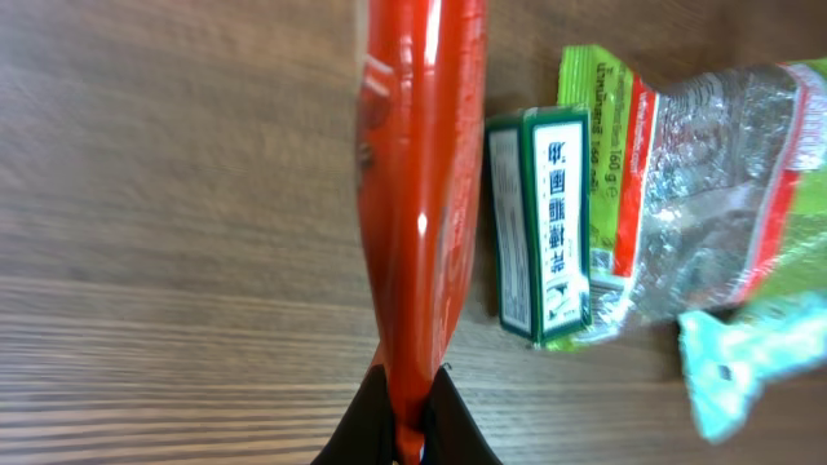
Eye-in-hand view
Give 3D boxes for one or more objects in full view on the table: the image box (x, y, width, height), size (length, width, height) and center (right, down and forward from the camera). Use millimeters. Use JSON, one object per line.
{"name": "green and white box", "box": [485, 107, 107, 238], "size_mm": [92, 34, 29], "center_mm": [51, -4, 179]}

